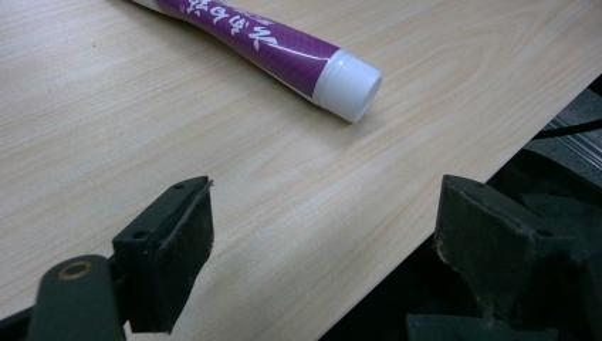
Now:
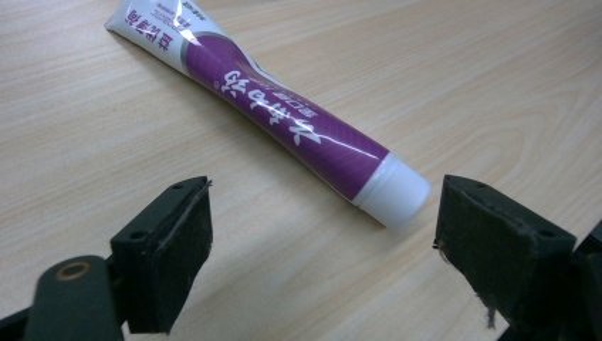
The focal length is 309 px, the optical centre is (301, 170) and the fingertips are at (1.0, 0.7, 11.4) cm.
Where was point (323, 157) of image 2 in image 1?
[279, 57]
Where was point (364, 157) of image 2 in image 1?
[317, 53]
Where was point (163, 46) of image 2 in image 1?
out of view
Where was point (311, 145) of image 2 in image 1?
[268, 47]
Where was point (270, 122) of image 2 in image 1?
[232, 33]
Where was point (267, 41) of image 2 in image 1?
out of view
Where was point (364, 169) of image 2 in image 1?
[317, 62]
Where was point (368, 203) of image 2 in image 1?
[325, 95]
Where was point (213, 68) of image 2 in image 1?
out of view
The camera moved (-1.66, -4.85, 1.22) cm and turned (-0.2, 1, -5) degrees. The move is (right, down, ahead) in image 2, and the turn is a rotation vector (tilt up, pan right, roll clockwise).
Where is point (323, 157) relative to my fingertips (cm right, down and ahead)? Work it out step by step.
Match in image 1: (279, 57)
Lens distortion: small
Without the rotation = (279, 57) rotated by (0.2, -1, 5) degrees = (284, 54)
Disparity in y = 54 - 157 = -103 px
Pixels from centre = 54 - 170 = -116 px
Depth = (focal length · move down - pixels from centre · move ahead) / disparity = (309 · (-4.85) - (-116) · 1.22) / (-103) = (-1498.65 - (-141.52)) / (-103) = -1357.13 / (-103) = 13.2 cm
Right of the camera = (x - centre x) · depth / focal length = (323 - 301) · 13.2 / 309 = 0.9 cm
Down from the camera = (y - centre y) · depth / focal length = (157 - 170) · 13.2 / 309 = -0.6 cm
From the fingertips = (right, down, depth) - fingertips = (0.9, -0.6, 13.2) - (1.0, 0.7, 11.4) = (-0.1, -1.3, 1.8) cm
Would the fingertips close on that exact spot? no
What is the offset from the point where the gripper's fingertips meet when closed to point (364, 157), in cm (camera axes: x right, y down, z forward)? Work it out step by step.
Match in image 1: (317, 53)
Lens distortion: small
Without the rotation = (317, 53) rotated by (0.2, -1, 5) degrees = (322, 53)
Disparity in y = 53 - 157 = -104 px
Pixels from centre = 53 - 170 = -117 px
Depth = (focal length · move down - pixels from centre · move ahead) / disparity = (309 · (-4.85) - (-117) · 1.22) / (-104) = (-1498.65 - (-142.74)) / (-104) = -1355.91 / (-104) = 13.0 cm
Right of the camera = (x - centre x) · depth / focal length = (364 - 301) · 13.0 / 309 = 2.7 cm
Down from the camera = (y - centre y) · depth / focal length = (157 - 170) · 13.0 / 309 = -0.5 cm
From the fingertips = (right, down, depth) - fingertips = (2.7, -0.5, 13.0) - (1.0, 0.7, 11.4) = (1.7, -1.2, 1.6) cm
Would the fingertips close on that exact spot? no
